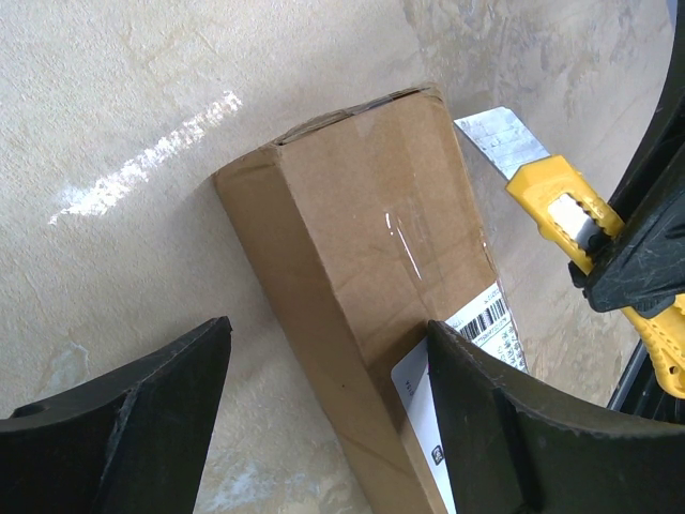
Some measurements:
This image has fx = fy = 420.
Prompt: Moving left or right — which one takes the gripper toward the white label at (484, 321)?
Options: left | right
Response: right

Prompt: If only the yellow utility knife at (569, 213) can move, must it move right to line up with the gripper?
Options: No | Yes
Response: No

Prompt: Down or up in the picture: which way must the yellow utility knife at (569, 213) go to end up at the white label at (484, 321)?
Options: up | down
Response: down

